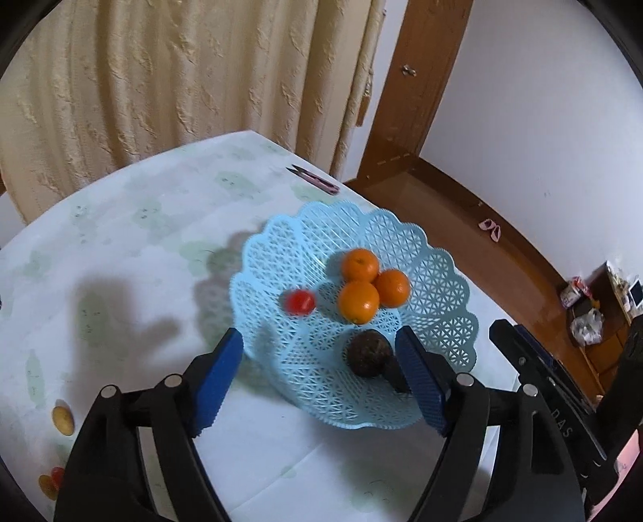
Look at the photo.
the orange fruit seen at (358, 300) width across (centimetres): 3.6
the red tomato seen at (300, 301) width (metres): 0.026
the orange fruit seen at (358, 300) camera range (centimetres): 20.7
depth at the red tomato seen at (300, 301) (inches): 8.2
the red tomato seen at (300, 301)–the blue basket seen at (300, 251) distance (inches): 2.3
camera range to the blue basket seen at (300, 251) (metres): 0.245
